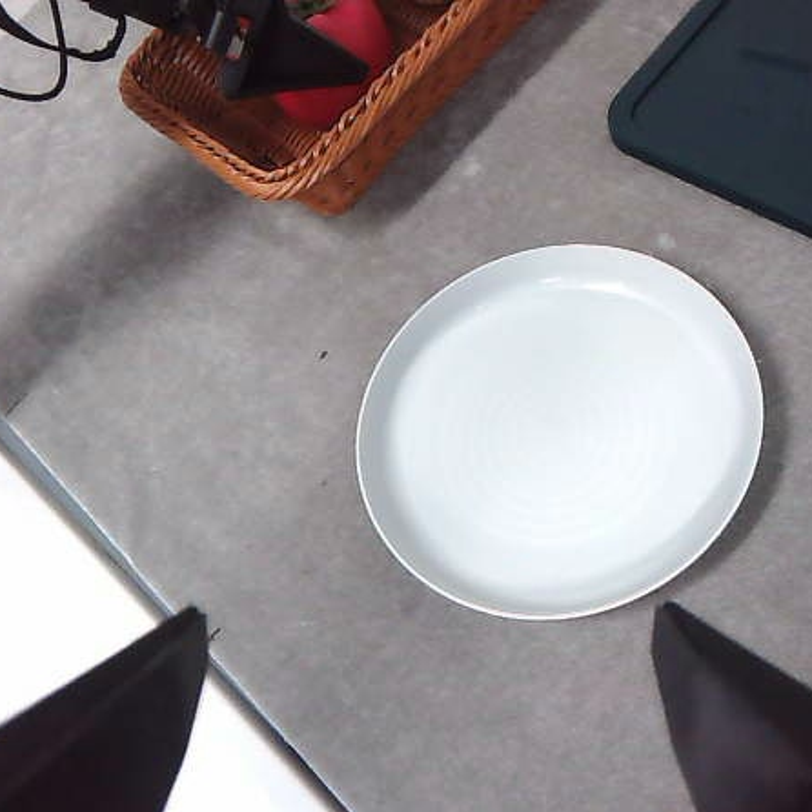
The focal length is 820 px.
Input: How far in front of the end effector tip, along its axis, is the plate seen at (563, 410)? Roughly is fine. Answer in a sentence.
Output: Counting only the direction the gripper points, the plate is ahead of the jaw tips by 26 centimeters.
Input: How far is it, along the gripper's heading, from the fingertips to the tomato? Roughly is fine. Answer in a sentence.
Output: To be level with the tomato, the gripper must still advance 41 centimeters.
Input: distance left right from fingers to the tomato? Roughly is fine. Answer in a sentence.
Output: Measured left/right from the fingertips, the tomato sits 7 centimeters to the left.
Input: Is the plate found on the right side of the jaws from the camera's view? (Y/N)
Output: Y.
